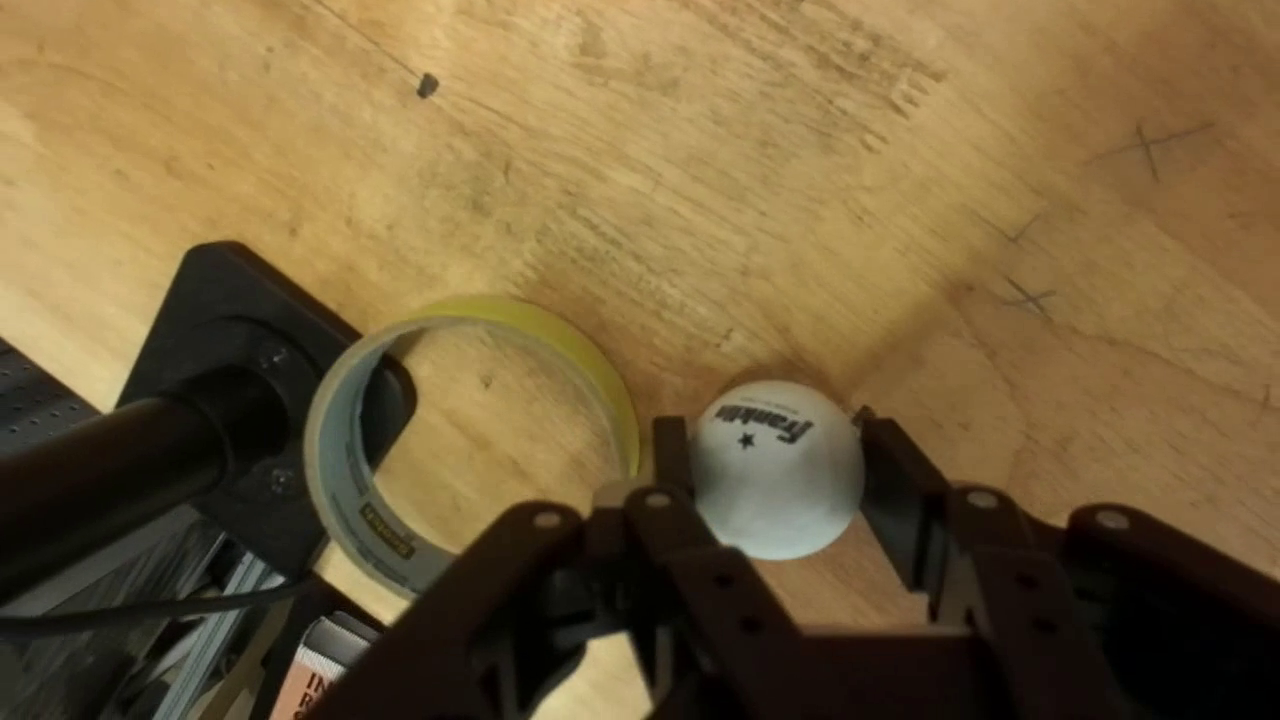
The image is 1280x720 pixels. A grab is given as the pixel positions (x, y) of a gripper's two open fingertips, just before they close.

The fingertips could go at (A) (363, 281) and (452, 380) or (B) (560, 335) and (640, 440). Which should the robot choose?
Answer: A

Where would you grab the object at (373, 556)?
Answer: [[377, 286], [441, 375]]

